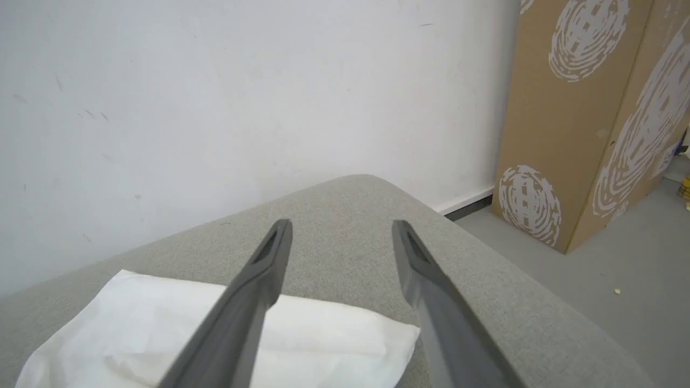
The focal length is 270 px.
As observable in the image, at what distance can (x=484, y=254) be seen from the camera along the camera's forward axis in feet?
1.010

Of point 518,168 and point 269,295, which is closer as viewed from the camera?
point 269,295

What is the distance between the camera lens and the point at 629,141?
572mm

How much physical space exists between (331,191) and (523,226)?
645mm

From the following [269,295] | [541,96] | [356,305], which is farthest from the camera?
[541,96]

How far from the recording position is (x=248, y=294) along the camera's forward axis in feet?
0.253

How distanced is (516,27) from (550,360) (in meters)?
0.779

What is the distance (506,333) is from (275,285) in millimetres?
225

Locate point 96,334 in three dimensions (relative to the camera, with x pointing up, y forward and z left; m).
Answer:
(-0.146, 0.264, 0.258)

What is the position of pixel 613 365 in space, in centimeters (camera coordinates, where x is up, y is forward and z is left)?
(-13.3, 19.2, -20.9)

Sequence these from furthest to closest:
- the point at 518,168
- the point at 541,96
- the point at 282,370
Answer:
the point at 518,168, the point at 541,96, the point at 282,370

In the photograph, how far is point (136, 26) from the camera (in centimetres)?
39.6

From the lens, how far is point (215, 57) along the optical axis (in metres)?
0.454

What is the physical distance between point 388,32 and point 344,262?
48.9 centimetres

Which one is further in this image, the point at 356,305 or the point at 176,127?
the point at 176,127

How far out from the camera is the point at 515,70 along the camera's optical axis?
2.185ft

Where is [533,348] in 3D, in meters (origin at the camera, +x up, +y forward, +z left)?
(-0.126, 0.210, -0.155)

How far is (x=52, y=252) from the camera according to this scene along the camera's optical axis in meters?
0.490

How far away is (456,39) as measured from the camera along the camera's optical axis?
2.016ft

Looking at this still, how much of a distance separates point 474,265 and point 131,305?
384 millimetres

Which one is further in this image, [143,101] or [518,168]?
[518,168]

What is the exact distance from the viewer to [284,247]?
0.329ft

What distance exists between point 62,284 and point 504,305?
0.580 m
